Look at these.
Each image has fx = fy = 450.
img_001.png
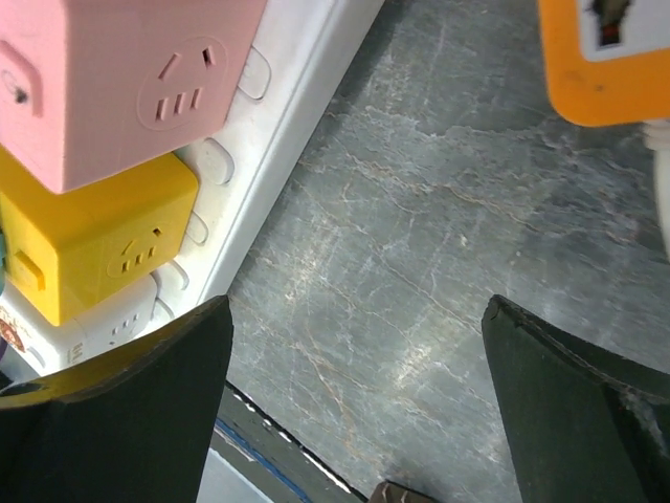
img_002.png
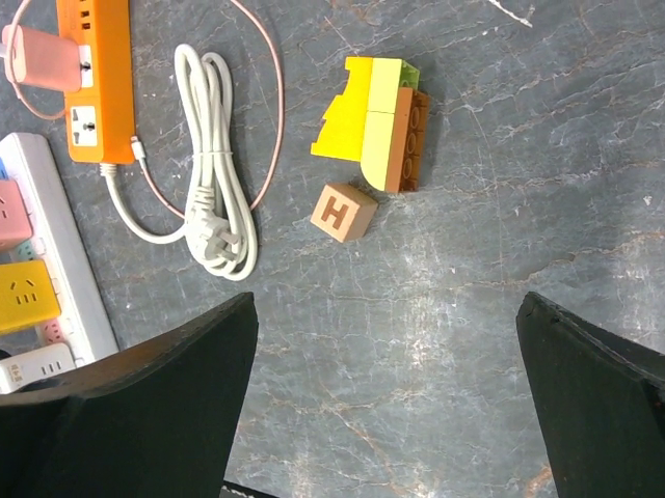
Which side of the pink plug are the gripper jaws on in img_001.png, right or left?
Right
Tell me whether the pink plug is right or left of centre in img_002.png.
Left
